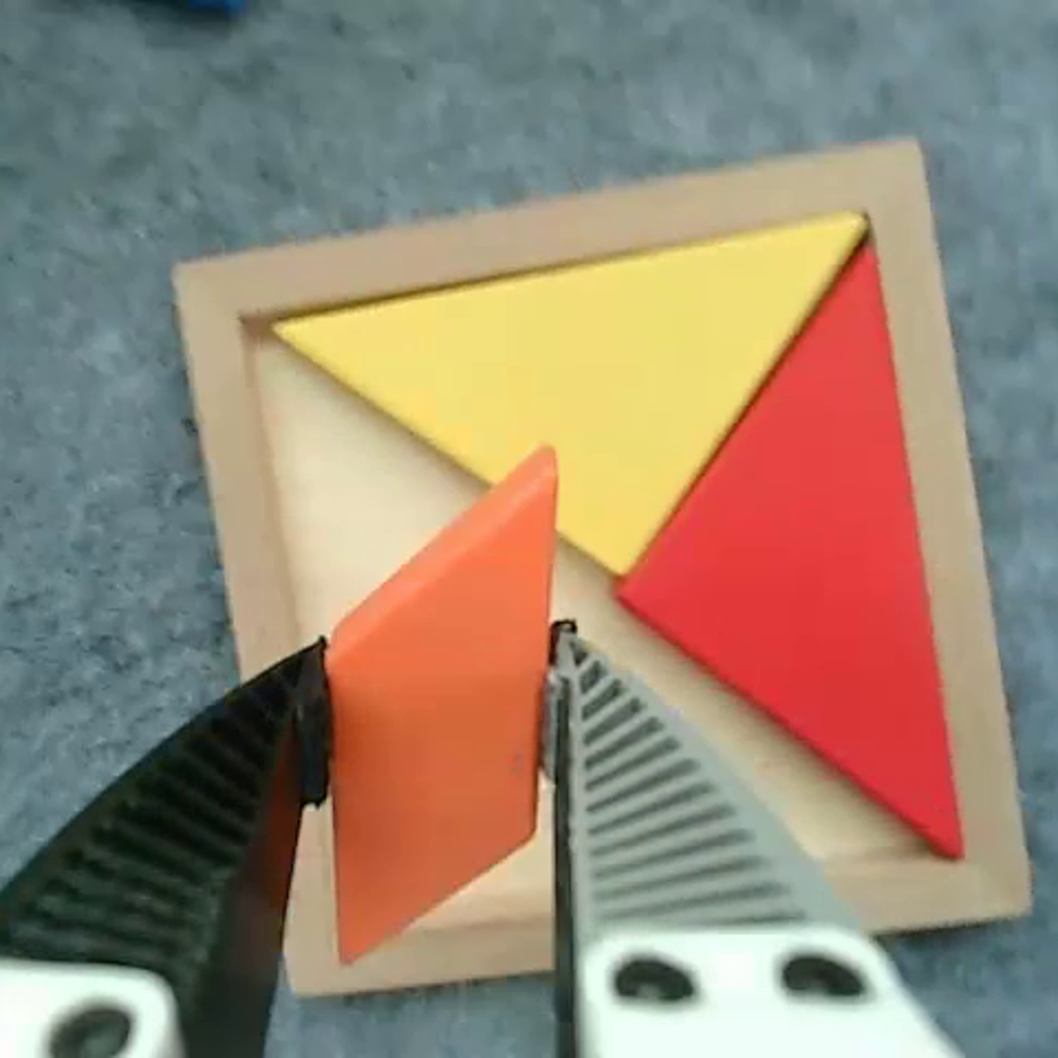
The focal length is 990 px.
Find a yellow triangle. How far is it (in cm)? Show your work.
Pixel: (624, 362)
Edges: (570, 267), (628, 570)
Size in the image = √((628 - 570)² + (570 - 267)²) = 309 px
True size ≈ 4.9 cm
Depth = focal length × true size / size in the image = 990 × 4.9 / 309 = 15.7 cm
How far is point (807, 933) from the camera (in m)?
0.08
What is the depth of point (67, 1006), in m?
0.07
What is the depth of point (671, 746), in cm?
10.2
